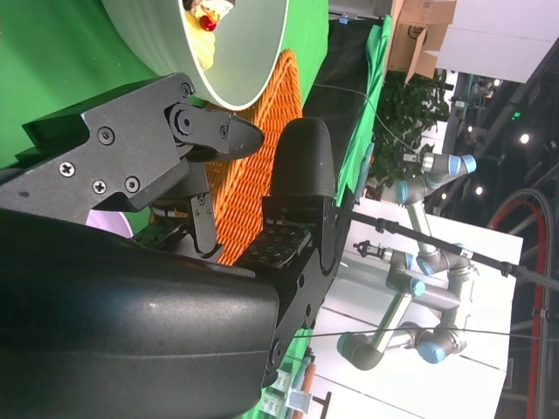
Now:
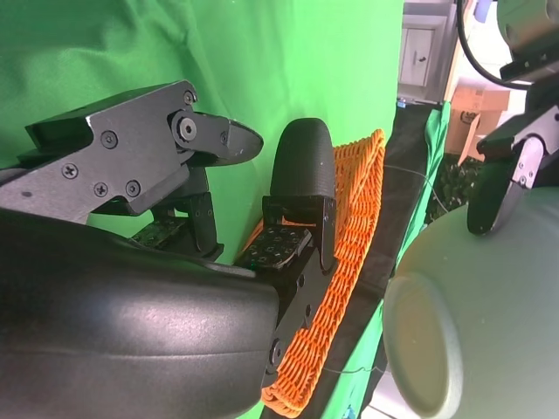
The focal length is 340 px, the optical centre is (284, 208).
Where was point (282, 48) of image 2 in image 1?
out of view
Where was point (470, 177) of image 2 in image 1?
[421, 95]
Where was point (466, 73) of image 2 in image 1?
out of view
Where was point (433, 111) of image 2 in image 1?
[374, 27]
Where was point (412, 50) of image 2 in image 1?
out of view
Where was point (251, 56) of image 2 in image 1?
out of view
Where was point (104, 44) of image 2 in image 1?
out of view
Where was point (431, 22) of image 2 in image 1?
out of view
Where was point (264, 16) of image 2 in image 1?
out of view
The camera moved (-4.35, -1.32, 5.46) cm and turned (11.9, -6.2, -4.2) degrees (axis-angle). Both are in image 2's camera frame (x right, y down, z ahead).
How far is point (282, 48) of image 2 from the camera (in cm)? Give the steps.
In image 1: out of view, so can't triangulate
Estimated depth ≈ 30.7 cm
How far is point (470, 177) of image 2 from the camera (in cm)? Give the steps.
In image 1: (421, 95)
Lens distortion: small
Without the rotation = (421, 95) rotated by (-11.9, 6.2, 4.2) degrees = (464, 177)
Disparity in x = 464 - 470 = -6 px, too small to triangulate
Estimated depth ≈ 424.1 cm
